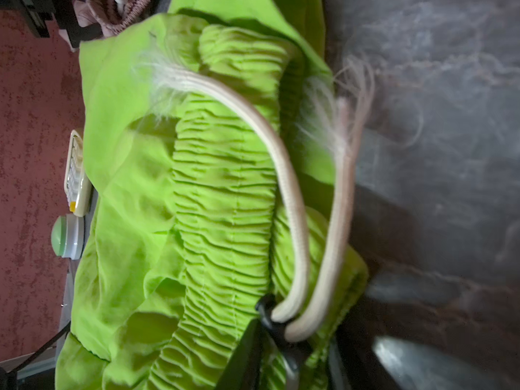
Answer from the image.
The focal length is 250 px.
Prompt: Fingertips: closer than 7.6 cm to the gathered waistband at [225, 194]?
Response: yes

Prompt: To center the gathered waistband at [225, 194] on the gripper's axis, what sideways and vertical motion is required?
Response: left 2.3 cm, up 4.6 cm

